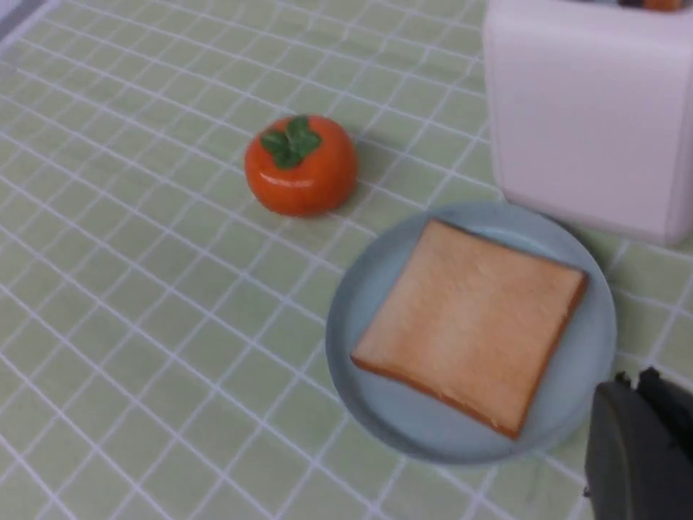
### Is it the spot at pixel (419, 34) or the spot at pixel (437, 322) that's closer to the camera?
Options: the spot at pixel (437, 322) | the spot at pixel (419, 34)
the spot at pixel (437, 322)

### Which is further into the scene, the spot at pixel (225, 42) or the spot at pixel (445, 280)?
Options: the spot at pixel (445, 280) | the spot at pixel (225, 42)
the spot at pixel (225, 42)

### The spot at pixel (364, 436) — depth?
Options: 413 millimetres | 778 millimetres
413 millimetres

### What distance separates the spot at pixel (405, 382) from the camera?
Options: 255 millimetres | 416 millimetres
416 millimetres

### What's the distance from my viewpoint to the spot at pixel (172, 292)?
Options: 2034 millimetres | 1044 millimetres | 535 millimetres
535 millimetres

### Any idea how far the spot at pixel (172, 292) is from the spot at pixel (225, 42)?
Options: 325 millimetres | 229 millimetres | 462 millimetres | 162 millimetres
325 millimetres

